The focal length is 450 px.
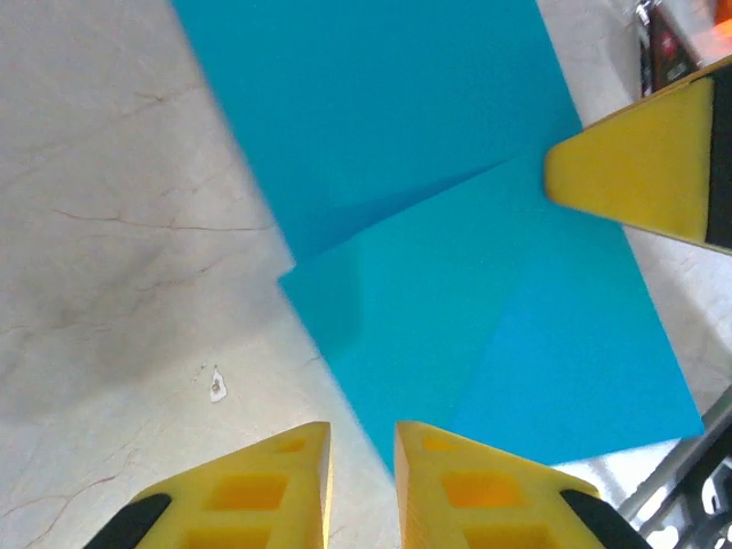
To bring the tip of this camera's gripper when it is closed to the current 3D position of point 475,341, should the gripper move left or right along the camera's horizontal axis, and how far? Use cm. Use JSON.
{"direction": "right", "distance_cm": 3.5}

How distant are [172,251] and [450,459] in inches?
4.17

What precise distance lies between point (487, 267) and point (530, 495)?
0.264 feet

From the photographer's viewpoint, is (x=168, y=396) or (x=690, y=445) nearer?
(x=168, y=396)

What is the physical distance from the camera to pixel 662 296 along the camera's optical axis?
26.9 centimetres

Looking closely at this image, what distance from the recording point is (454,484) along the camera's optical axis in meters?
0.07

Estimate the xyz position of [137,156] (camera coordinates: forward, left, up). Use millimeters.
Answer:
(136, 68, 37)

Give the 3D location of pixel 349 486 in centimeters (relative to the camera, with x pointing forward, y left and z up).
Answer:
(16.7, 0.4, -7.9)

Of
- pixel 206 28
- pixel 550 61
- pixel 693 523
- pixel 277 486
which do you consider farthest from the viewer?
pixel 693 523

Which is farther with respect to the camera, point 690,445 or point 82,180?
point 690,445

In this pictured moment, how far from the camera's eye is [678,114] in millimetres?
95

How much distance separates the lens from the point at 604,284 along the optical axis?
128 millimetres

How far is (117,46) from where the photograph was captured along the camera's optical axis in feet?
0.44

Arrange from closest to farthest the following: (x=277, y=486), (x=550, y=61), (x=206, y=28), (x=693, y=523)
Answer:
(x=277, y=486)
(x=550, y=61)
(x=206, y=28)
(x=693, y=523)

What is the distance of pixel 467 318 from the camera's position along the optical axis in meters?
0.14

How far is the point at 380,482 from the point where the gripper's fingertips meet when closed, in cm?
9.2

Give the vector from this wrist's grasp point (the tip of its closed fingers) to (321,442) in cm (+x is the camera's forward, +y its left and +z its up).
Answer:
(-1.2, 0.8, 0.5)

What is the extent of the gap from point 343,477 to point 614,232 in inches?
4.86

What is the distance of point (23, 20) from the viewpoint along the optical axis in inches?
4.84

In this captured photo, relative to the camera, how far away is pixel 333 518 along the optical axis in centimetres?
16.4

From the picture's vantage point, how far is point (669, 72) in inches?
10.40

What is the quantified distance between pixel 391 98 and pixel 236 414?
112 mm

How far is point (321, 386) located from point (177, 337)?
0.174 feet

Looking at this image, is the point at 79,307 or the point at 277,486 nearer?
the point at 277,486

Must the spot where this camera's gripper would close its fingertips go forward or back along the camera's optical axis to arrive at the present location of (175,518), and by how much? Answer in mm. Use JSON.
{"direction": "back", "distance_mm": 34}

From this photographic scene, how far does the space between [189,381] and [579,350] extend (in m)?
0.12

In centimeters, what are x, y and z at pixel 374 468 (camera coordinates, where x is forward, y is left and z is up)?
(17.2, -0.6, -7.4)
